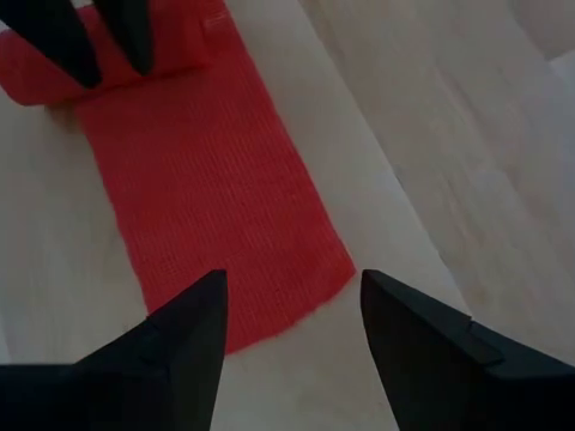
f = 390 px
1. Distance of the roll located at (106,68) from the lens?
Approximately 18.5 centimeters.
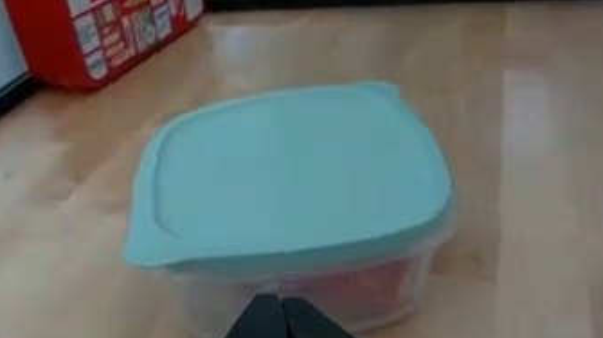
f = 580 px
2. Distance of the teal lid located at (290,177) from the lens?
Approximately 29.8 centimeters.
